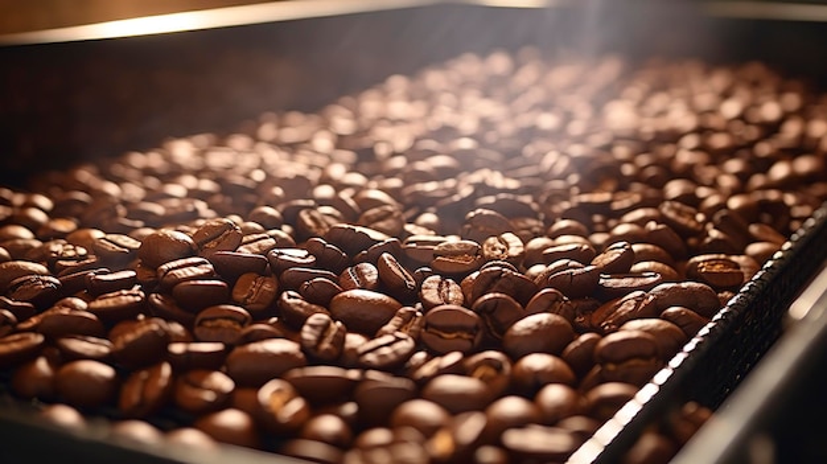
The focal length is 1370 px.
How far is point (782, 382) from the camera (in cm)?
17.4
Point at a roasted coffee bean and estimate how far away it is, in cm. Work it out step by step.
Position in the image: (263, 361)
Edges: (226, 370), (301, 352)
Size in the image = √((301 − 226)² + (370 − 352)²) = 77 px
True size ≈ 1.1 cm
Distance = focal length × true size / size in the image = 1370 × 1.1 / 77 = 19.6 cm
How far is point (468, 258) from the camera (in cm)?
23.7
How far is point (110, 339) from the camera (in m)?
0.211
